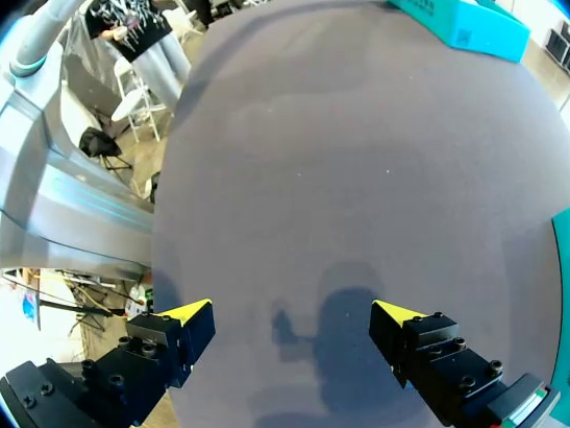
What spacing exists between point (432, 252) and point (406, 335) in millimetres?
172

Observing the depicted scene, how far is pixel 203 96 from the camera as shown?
399mm

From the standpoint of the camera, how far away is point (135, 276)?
0.660 meters

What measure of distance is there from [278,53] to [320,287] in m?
0.456

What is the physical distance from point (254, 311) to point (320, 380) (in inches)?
4.40

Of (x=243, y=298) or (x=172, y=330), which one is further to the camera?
(x=243, y=298)

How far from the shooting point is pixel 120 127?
2.193 metres

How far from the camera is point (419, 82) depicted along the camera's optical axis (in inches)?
10.51

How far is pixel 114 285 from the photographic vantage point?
1.067 metres

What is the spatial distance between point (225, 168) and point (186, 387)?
0.339 metres

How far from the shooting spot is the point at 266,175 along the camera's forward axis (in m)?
0.286

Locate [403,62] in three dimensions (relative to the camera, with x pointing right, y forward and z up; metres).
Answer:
(0.214, 0.289, 0.285)

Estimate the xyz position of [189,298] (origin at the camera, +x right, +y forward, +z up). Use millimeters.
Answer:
(-133, 265, -113)

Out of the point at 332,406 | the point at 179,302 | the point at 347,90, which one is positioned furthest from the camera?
the point at 347,90

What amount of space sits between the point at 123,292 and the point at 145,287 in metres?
0.430

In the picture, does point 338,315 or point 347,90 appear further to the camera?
point 347,90

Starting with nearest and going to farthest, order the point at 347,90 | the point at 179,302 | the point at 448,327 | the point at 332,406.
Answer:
the point at 448,327
the point at 332,406
the point at 179,302
the point at 347,90

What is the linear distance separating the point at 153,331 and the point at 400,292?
22.1cm

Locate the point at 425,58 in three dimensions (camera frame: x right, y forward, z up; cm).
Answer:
(26.7, 28.0, 30.7)

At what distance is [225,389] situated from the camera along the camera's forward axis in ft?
0.694

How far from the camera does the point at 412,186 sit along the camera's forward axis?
22.6 centimetres

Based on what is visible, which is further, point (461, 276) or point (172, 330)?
point (461, 276)

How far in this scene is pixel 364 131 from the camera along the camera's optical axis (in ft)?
0.874
